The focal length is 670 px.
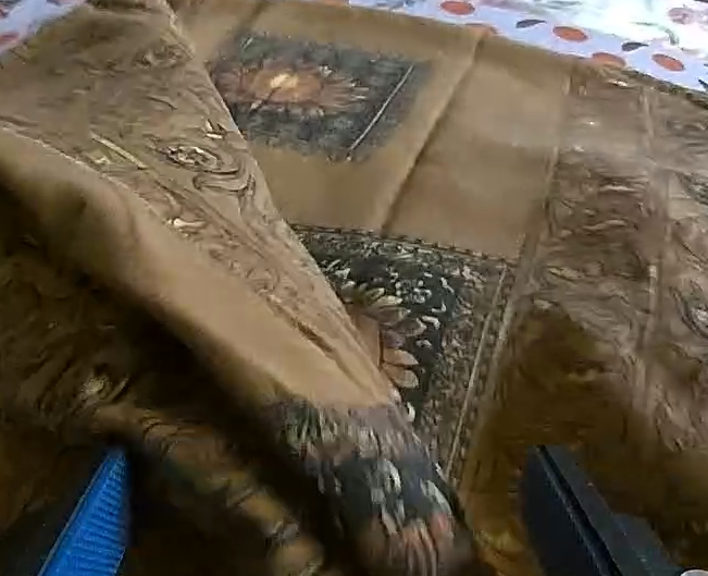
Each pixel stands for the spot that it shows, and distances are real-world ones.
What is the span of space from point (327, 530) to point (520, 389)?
0.087m

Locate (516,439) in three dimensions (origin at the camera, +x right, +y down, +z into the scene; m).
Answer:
(0.042, 0.039, 0.166)

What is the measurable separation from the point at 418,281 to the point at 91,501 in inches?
5.17

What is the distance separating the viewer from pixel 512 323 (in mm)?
190

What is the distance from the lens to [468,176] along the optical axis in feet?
0.789

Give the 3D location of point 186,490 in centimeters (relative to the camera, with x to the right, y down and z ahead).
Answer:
(-2.7, 3.3, 10.5)

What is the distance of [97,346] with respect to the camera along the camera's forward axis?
0.122m

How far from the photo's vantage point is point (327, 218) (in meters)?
0.224

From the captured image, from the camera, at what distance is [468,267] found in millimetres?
207

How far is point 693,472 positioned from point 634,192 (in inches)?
4.82

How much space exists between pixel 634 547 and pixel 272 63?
0.273 m

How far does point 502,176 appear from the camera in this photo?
0.787ft

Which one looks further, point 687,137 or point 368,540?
point 687,137

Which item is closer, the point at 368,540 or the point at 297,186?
the point at 368,540

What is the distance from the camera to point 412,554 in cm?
10.3

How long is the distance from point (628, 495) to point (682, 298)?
67 millimetres

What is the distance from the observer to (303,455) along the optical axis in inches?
4.09

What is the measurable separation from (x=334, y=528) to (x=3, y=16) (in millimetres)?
388

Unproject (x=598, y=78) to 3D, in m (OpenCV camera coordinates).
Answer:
(0.122, -0.103, 0.307)

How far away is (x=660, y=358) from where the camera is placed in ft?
0.545
